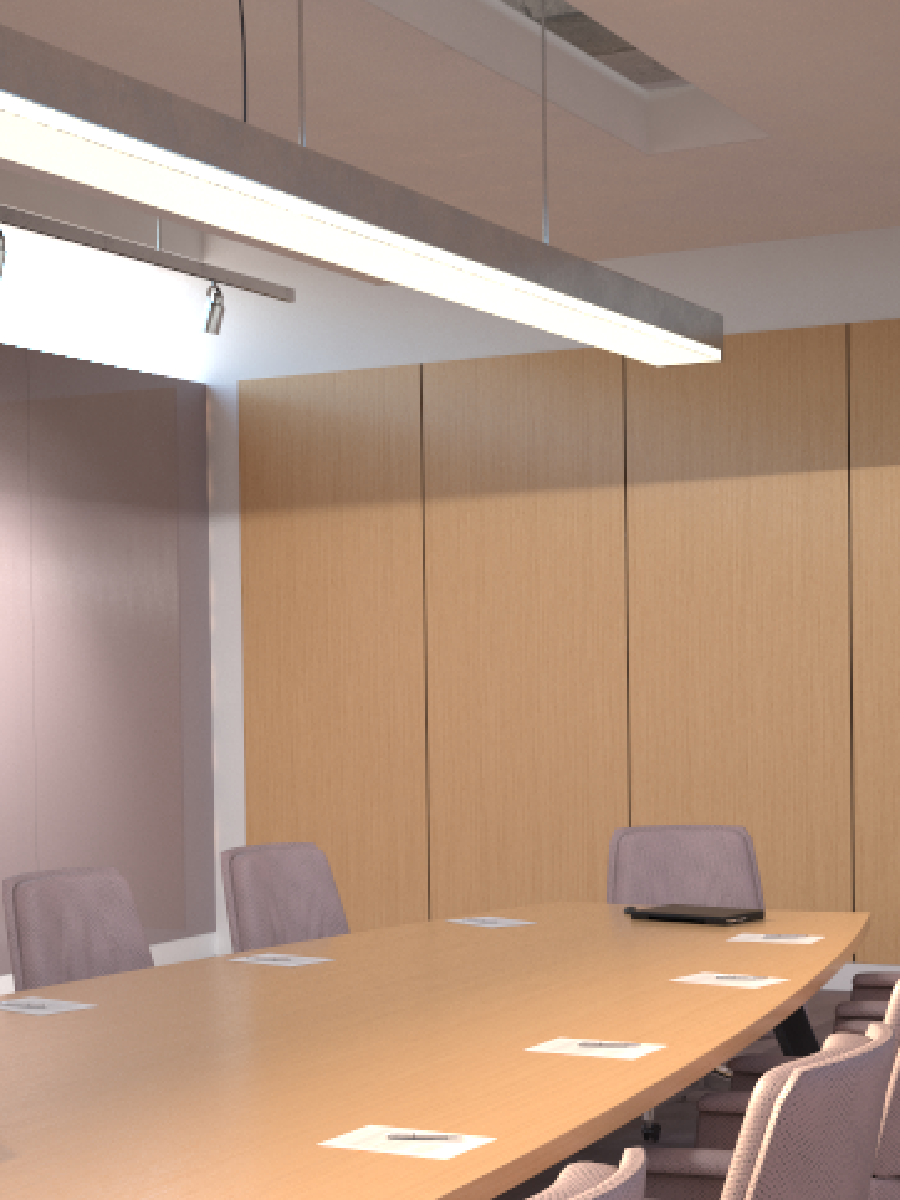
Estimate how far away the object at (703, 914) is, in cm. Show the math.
Endpoints: (624, 910), (764, 918)
Real size ~ 40.9 cm
Size in the image = sqrt((764 - 624)**2 + (918 - 910)**2) = 140 px
Focal length ~ 2200 px
Depth = focal length * real size / size in the image = 2200 * 40.9 / 140 = 642.7 cm
